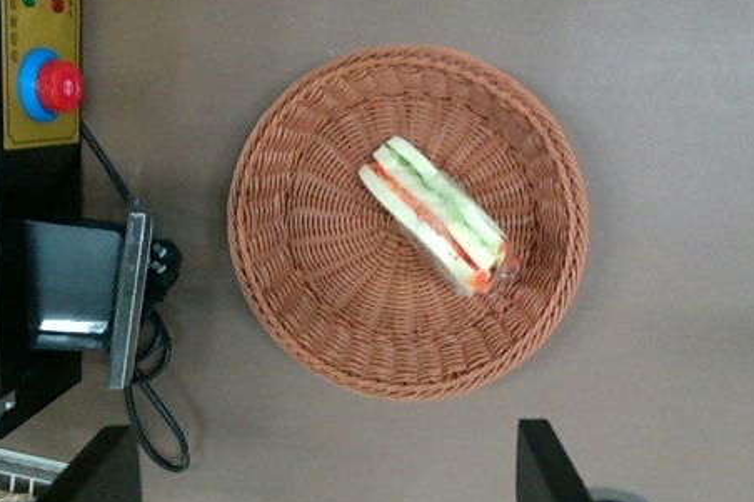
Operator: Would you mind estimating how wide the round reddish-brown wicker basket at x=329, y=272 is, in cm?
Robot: 29.1 centimetres
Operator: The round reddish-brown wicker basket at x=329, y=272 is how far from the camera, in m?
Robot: 0.579 metres
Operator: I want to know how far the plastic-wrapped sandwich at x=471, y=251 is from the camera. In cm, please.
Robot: 46.7 centimetres
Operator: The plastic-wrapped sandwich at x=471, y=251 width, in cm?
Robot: 5.2 centimetres
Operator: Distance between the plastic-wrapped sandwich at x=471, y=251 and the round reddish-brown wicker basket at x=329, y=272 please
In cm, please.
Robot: 16.4 centimetres
